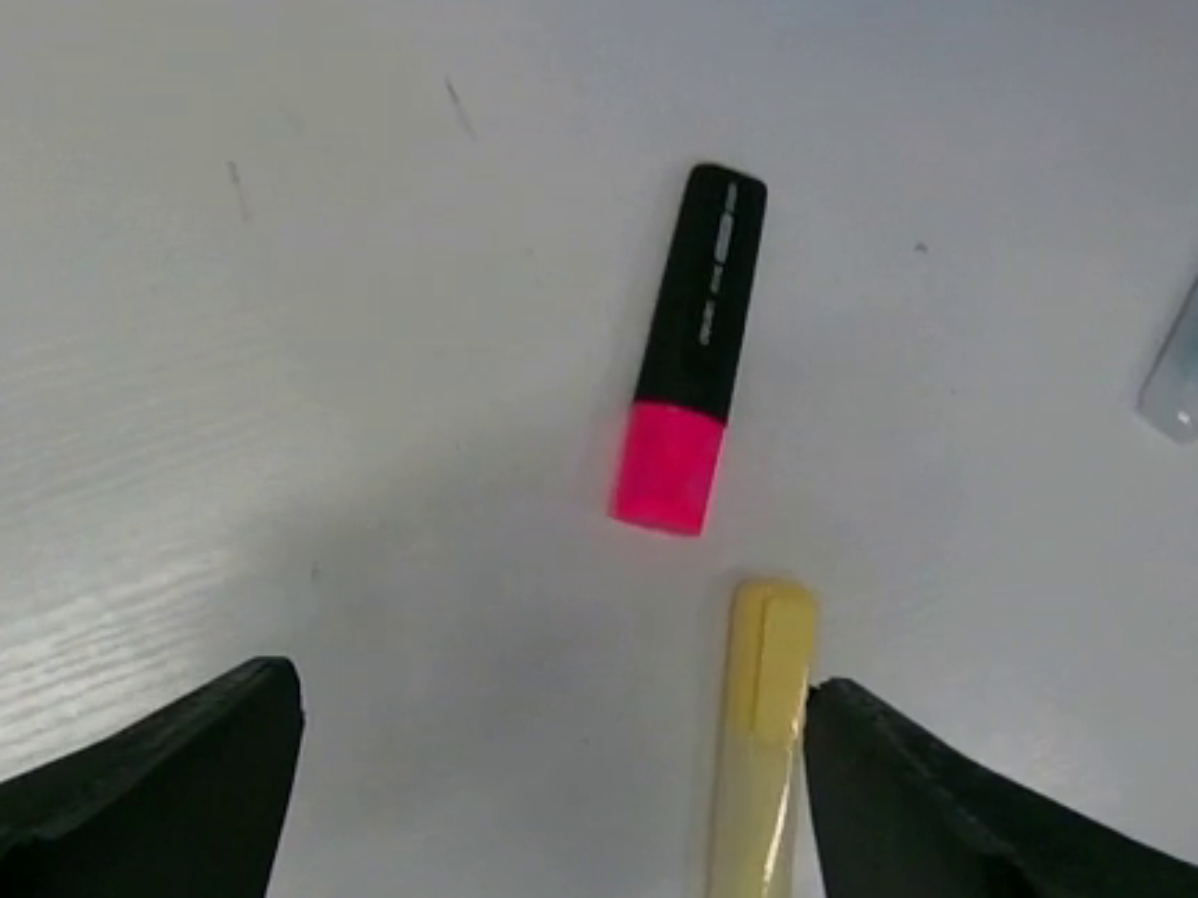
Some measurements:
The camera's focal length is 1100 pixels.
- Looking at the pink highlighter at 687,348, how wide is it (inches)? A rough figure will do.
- Approximately 1 inch.
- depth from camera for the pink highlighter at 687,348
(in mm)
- Estimated at 302 millimeters.
